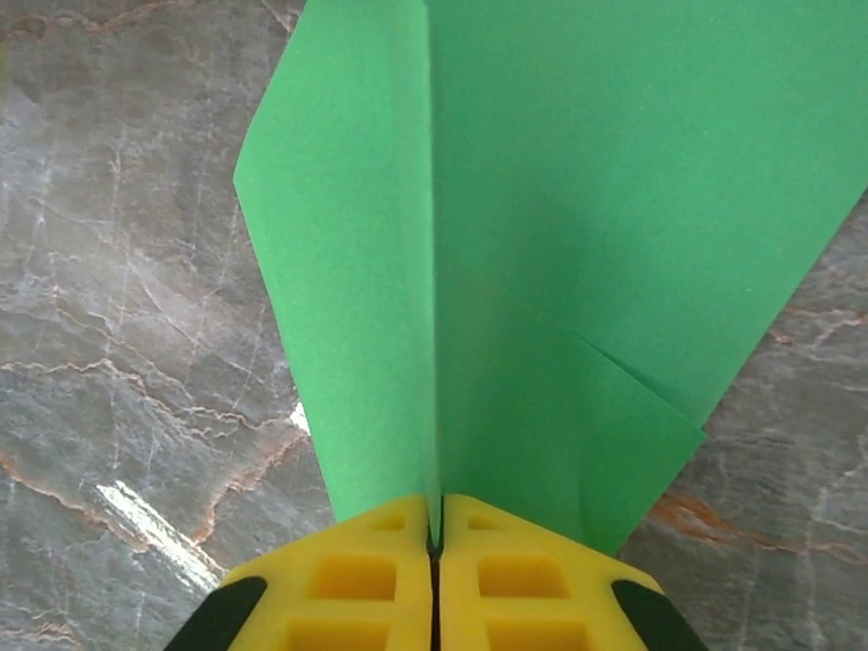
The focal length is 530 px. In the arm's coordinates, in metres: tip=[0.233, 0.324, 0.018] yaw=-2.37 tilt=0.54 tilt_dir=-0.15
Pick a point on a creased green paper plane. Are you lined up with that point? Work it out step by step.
Creased green paper plane: pixel (535, 217)
Where the gripper would land: (441, 520)
Gap right in the image ≈ 0.017 m
Gap up in the image ≈ 0.052 m
Image right, in the arm's axes = (cos(yaw), sin(yaw)) = (cos(-2.37), sin(-2.37)) = (-0.717, -0.697)
Image up, in the arm's axes = (-sin(yaw), cos(yaw)) = (0.697, -0.717)
Move = gap right * image right + gap up * image up = 0.017 * (-0.717, -0.697) + 0.052 * (0.697, -0.717) = (0.024, -0.049) m
New position = tip + move = (0.233, 0.324) + (0.024, -0.049) = (0.257, 0.275) m
Distance to move = sqrt(0.024^2 + (-0.049)^2) = 0.055 m
Lined up (within 0.02 m)? 0.055 >= 0.02, so no
